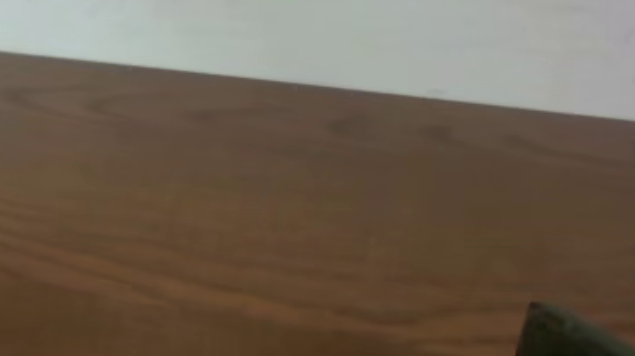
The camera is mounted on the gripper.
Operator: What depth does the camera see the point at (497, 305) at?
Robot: The range from the camera to the point at (497, 305) is 0.362 m.
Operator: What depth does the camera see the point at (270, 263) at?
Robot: The range from the camera to the point at (270, 263) is 0.366 m.
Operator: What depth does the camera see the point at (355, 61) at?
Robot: The range from the camera to the point at (355, 61) is 0.588 m.
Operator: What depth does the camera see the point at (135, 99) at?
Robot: The range from the camera to the point at (135, 99) is 0.543 m.
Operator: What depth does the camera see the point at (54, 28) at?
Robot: The range from the camera to the point at (54, 28) is 0.588 m.
